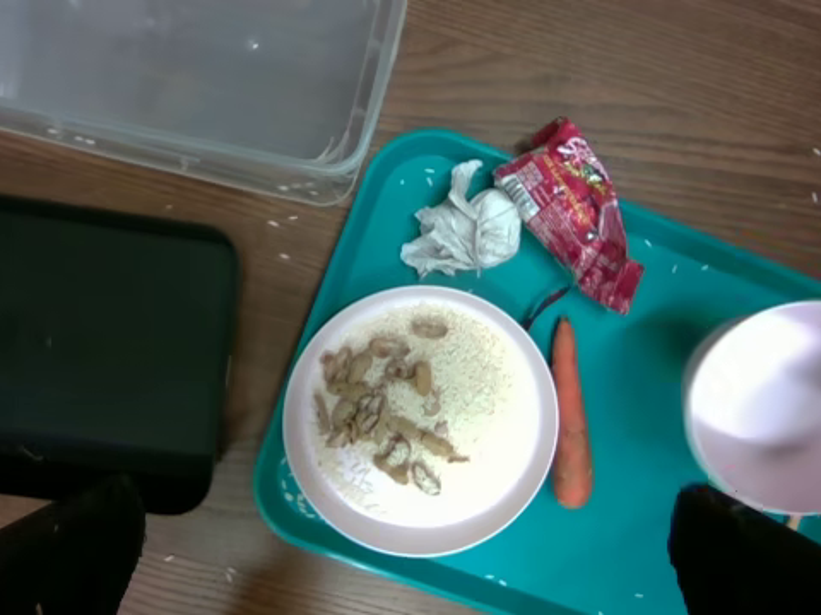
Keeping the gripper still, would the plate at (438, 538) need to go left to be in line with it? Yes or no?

yes

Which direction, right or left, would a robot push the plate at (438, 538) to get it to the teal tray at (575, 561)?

right

